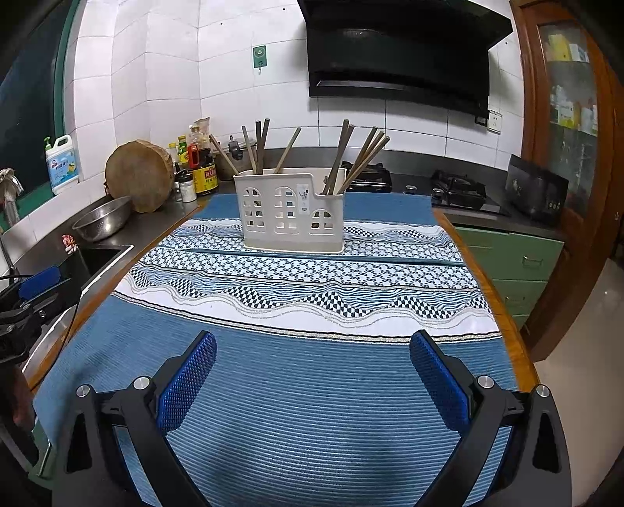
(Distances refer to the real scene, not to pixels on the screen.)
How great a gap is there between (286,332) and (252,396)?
3.75 inches

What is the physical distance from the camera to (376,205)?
605 millimetres

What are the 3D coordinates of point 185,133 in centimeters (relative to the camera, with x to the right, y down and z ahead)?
(-63.4, -66.6, 95.6)

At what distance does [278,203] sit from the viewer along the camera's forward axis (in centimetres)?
39.5

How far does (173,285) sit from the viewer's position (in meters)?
0.378

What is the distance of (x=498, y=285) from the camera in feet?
2.523

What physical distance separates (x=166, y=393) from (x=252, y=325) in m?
0.245

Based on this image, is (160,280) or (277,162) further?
(277,162)

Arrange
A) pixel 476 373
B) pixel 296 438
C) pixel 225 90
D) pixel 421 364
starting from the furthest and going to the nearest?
pixel 225 90 → pixel 476 373 → pixel 296 438 → pixel 421 364

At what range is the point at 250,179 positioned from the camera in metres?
0.381

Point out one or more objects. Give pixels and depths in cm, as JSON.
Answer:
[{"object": "chopsticks", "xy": [339, 156], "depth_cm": 30.9}, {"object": "blue mat", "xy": [296, 394], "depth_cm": 22.2}, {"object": "white holder", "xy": [290, 212], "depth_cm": 40.0}]

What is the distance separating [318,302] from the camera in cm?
33.7

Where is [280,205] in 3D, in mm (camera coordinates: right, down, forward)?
(-52, -102, 396)

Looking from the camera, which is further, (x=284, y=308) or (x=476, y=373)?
(x=284, y=308)

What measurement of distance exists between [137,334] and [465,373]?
38.7 centimetres

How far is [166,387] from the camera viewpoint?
65 millimetres

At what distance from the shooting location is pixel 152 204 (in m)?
0.770

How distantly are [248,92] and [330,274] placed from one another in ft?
3.728
